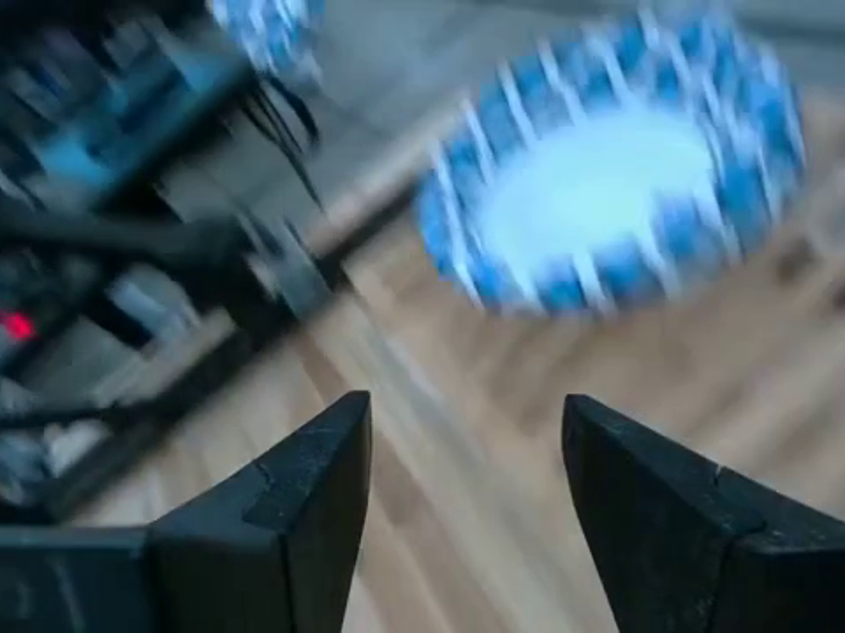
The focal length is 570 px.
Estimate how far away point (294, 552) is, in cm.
6.1
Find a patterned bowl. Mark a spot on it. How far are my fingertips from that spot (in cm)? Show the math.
Where the fingertips would meet: at (473, 416), depth ≈ 10.9 cm
Patterned bowl: at (615, 176), depth ≈ 28.8 cm
Ahead = object depth - fingertip depth = 28.8 - 10.9 = 17.9 cm
Right of the fingertips ≈ 8.9 cm
Down from the fingertips ≈ -9.1 cm
Total distance = √(ahead² + right² + down²) = √(17.9² + 8.9² + (-9.1)²) = 22.0 cm
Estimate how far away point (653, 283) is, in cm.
23.6
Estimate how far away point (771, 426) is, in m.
0.371
